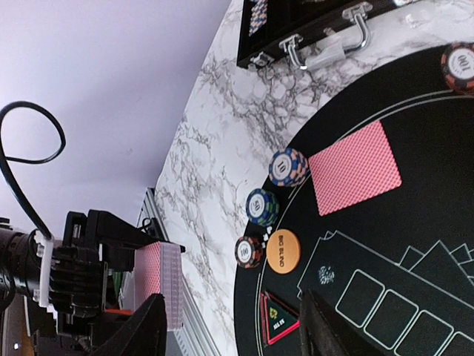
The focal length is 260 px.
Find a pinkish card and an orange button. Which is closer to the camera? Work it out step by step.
Pinkish card: at (356, 170), depth ≈ 21.5 cm
Orange button: at (284, 248), depth ≈ 26.7 cm
Depths: 21.5 < 26.7
Closer to the camera: pinkish card
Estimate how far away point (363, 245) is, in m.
0.197
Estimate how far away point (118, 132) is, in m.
0.600
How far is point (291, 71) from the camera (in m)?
0.306
